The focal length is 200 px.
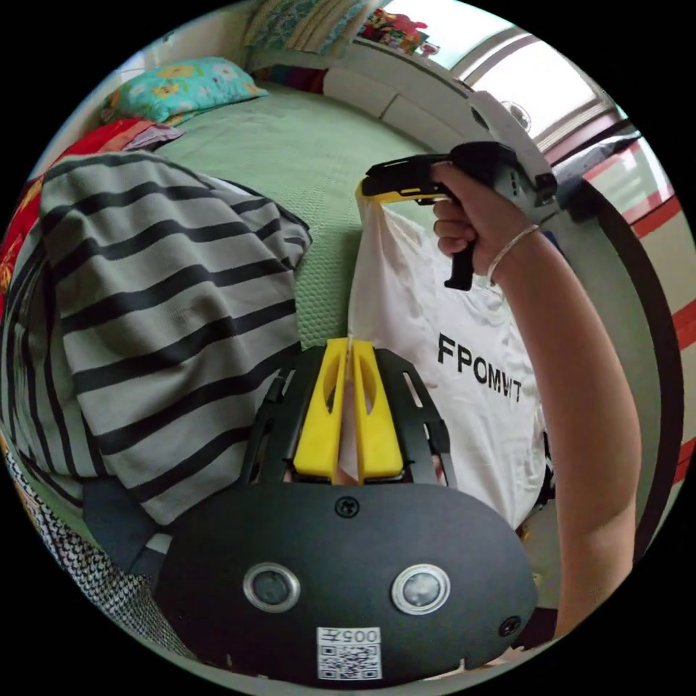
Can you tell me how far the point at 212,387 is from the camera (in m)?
0.112

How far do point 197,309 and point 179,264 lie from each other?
31 mm

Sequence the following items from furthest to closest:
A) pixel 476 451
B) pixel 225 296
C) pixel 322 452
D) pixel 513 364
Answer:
pixel 513 364, pixel 476 451, pixel 225 296, pixel 322 452

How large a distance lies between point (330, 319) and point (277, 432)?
6.11 inches

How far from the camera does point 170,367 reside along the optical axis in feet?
0.288

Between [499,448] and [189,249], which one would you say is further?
[499,448]

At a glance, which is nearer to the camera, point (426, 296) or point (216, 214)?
point (216, 214)

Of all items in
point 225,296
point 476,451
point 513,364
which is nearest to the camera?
point 225,296

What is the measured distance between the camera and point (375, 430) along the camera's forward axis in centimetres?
7.5

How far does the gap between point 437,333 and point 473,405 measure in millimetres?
130

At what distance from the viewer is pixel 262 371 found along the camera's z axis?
139 mm

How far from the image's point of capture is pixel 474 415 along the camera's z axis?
0.916 feet

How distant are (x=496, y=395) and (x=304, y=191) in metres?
0.470

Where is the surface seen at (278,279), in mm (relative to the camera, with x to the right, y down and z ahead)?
(-58, -61, 153)

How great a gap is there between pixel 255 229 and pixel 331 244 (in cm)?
11.1

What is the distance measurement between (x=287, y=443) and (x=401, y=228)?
34.8 cm

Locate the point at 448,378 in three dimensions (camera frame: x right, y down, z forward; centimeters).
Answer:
(13.9, 3.3, 27.0)

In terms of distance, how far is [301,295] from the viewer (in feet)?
0.662

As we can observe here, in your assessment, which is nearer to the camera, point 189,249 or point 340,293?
point 189,249

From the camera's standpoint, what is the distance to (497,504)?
10.30 inches

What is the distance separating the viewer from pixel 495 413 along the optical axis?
0.992 feet

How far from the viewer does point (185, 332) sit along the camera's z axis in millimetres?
95

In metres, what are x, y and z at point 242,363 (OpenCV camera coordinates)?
(-0.071, 0.006, 0.123)
